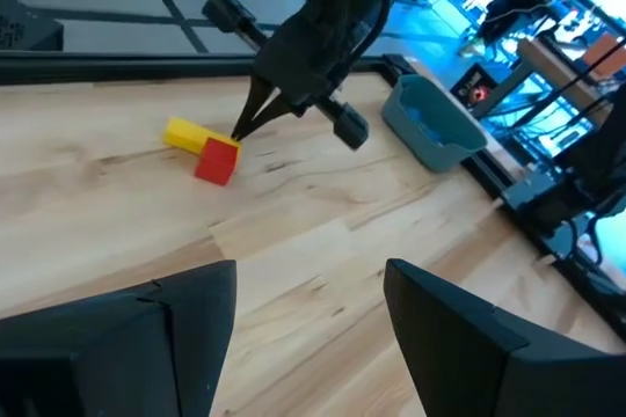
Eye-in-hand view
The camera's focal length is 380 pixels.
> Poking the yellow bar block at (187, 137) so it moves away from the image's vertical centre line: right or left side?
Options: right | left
right
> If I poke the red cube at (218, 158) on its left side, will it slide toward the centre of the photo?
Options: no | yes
yes
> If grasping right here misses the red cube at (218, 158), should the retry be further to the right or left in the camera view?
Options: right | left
left
